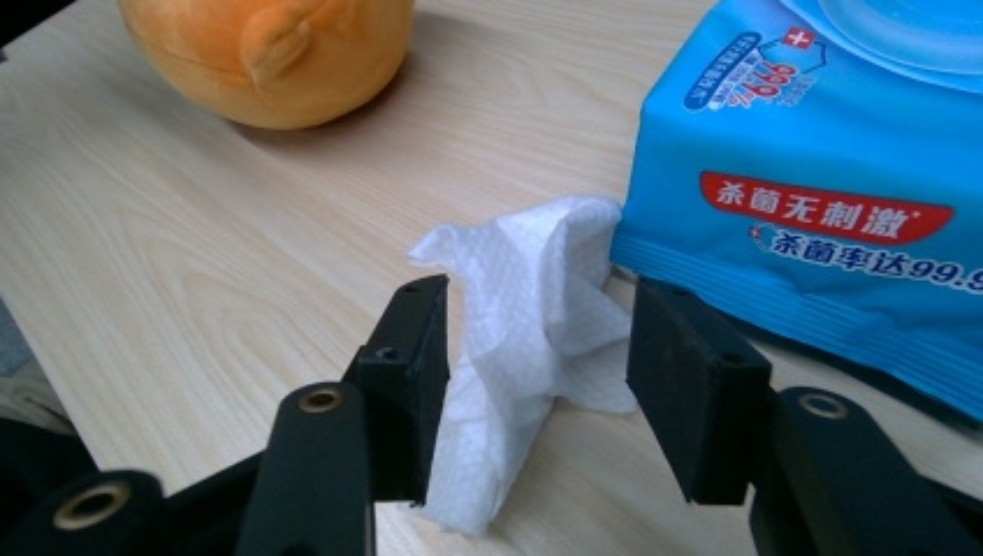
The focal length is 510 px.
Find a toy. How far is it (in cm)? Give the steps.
Pixel: (281, 63)
Endpoints: (154, 64), (399, 64)
Size in pixels = 399 − 154 = 245 px
Real size ≈ 10.9 cm
Depth = focal length × real size / size in pixels = 510 × 10.9 / 245 = 22.7 cm
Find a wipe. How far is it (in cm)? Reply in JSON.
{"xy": [543, 350], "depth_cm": 12.9}
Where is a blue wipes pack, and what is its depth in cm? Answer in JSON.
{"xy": [803, 211], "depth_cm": 11.7}
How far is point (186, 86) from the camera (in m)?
0.23
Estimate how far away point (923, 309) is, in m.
0.11
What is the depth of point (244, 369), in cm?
19.5
